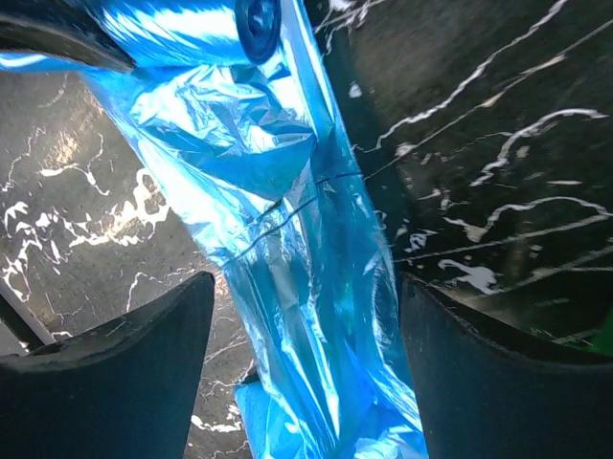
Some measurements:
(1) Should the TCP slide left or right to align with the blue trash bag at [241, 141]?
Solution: left
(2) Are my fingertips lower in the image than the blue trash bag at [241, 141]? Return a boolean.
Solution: true
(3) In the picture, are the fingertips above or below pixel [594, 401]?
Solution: above
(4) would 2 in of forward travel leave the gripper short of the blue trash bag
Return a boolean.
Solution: false
